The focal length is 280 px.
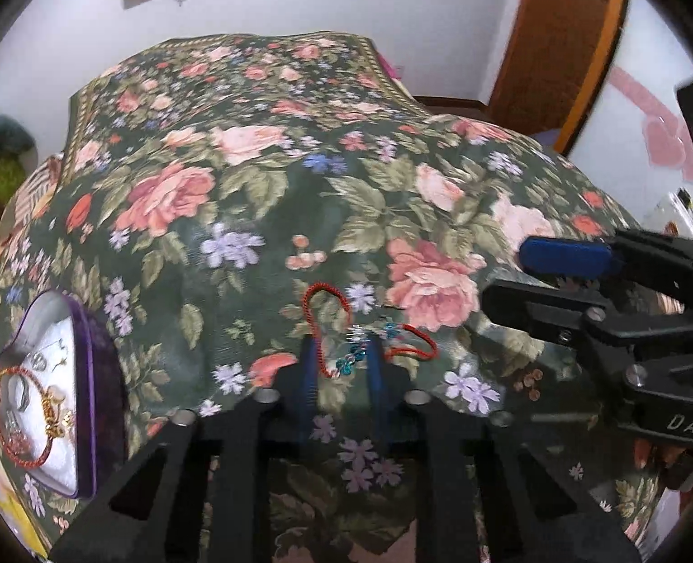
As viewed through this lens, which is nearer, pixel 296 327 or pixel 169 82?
pixel 296 327

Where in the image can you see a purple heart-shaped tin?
(90,390)

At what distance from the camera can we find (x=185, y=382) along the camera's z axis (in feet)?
0.338

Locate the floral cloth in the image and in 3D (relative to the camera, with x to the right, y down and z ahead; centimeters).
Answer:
(253, 201), at (-4.6, -4.0, 12.8)

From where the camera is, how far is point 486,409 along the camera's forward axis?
109 mm

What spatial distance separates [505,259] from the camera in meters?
0.135

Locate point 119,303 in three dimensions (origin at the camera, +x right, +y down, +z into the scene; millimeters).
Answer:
(-116, 12, 107)

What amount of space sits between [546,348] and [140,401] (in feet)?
0.641

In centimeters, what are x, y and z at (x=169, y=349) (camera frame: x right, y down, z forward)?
(-8.0, 3.1, 10.6)

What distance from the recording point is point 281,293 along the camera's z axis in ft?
0.407

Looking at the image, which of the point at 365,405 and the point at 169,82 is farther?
the point at 169,82

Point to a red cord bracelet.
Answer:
(339,332)

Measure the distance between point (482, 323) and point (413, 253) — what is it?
53 mm

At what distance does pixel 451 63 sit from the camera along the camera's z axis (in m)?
1.313

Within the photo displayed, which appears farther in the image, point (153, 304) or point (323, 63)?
point (323, 63)

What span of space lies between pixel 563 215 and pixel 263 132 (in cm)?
21.2

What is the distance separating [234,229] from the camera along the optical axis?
121 mm

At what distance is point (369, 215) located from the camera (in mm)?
147

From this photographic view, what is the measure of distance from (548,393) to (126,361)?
0.663 ft

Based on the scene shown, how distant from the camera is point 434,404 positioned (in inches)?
2.88
